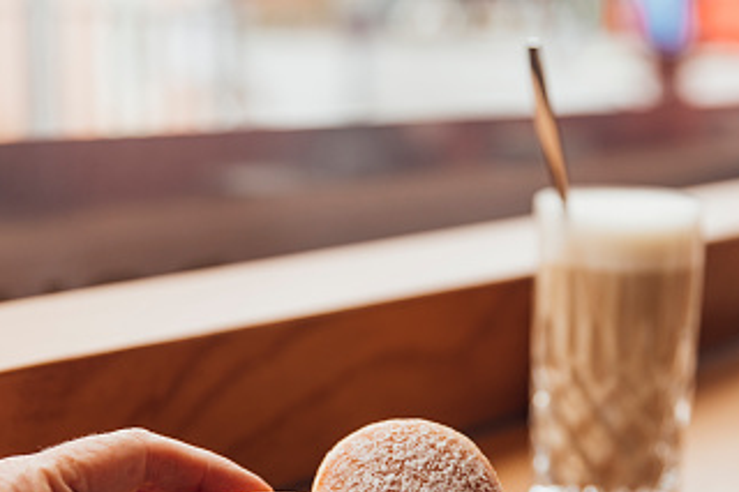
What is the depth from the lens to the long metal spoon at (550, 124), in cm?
80.1
